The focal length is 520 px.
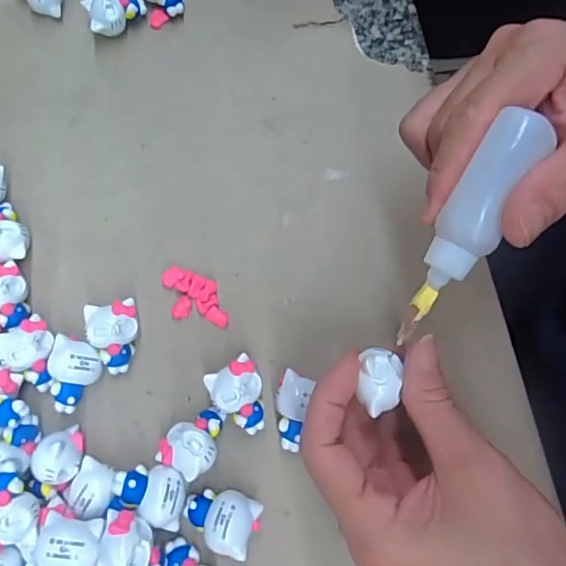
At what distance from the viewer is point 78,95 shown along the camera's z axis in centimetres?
30.2

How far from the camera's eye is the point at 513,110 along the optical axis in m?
0.19

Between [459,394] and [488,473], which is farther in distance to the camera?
[459,394]

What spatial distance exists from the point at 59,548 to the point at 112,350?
0.280 ft

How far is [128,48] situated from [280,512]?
10.84 inches

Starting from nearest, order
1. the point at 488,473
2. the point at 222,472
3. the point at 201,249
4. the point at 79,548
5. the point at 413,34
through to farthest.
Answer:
the point at 488,473 → the point at 79,548 → the point at 222,472 → the point at 201,249 → the point at 413,34

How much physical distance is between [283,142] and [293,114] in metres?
0.02

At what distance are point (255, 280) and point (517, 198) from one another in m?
0.14

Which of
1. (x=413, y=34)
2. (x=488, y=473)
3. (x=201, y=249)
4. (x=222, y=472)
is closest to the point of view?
(x=488, y=473)

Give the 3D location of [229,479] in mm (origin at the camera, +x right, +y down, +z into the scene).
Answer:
(-26, 95, 258)

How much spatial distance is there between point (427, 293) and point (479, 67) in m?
0.09

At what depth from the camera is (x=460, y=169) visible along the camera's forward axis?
0.644 feet

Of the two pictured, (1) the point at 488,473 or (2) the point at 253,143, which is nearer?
(1) the point at 488,473

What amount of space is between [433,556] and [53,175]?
10.22 inches

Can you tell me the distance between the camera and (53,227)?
0.924 feet

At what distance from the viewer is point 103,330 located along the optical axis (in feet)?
0.83

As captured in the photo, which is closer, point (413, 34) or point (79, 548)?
point (79, 548)

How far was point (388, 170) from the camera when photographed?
295 mm

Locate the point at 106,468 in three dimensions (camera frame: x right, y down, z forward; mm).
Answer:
(-82, 86, 243)

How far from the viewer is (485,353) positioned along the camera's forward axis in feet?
0.94

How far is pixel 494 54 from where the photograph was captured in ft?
0.68

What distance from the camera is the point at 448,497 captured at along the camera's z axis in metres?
0.20

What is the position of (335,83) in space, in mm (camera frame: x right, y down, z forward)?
(31, -119, 310)
